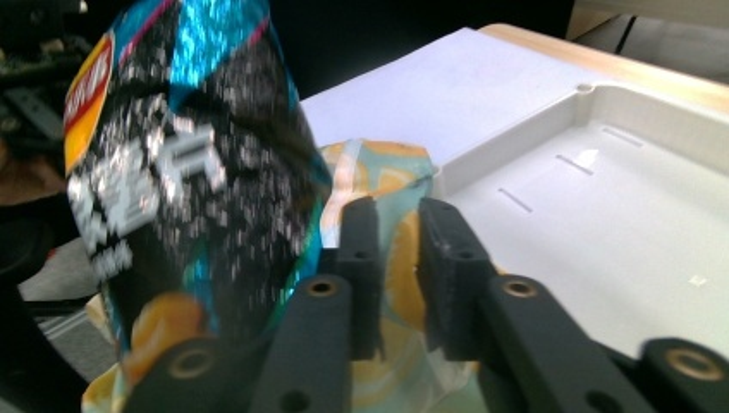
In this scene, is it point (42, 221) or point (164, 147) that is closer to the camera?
point (164, 147)

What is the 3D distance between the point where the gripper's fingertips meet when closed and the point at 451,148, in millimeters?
270

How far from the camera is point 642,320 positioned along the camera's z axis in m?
0.213

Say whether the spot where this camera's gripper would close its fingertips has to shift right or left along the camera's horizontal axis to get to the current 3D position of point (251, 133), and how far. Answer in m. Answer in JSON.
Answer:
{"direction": "left", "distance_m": 0.041}

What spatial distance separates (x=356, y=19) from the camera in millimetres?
837

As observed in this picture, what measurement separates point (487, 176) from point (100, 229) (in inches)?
11.35

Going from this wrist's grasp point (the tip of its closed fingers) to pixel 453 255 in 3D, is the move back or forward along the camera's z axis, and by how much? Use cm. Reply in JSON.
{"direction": "back", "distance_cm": 3.7}

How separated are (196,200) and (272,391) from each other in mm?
61

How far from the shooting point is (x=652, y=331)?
8.18 inches

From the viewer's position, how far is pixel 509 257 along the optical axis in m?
0.262

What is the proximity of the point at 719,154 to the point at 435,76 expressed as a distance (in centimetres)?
29.2

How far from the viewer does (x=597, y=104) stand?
329 millimetres

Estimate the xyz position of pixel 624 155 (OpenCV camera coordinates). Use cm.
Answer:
(21.4, -4.1, 30.4)

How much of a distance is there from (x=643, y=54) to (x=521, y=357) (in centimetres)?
199.4

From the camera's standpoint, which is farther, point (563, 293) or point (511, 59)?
point (511, 59)

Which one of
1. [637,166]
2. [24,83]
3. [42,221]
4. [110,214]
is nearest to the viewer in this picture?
[110,214]

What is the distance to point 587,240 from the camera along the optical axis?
25.7 centimetres

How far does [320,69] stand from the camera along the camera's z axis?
848mm

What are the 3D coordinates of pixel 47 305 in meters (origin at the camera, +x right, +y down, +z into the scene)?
(-1.109, 0.348, 1.298)

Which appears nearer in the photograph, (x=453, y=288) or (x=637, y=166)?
(x=453, y=288)

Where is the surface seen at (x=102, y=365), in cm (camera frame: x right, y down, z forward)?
(-78.7, 48.0, 111.4)

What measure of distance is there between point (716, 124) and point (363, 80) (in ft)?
1.220

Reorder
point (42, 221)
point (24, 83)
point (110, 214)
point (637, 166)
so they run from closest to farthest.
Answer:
point (110, 214) < point (24, 83) < point (637, 166) < point (42, 221)

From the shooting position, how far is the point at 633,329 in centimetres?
21.0

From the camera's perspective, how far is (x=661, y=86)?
1.268 feet

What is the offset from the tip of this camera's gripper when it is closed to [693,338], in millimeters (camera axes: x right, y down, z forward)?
(170, 65, 89)

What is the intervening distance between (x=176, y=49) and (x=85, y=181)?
0.144 ft
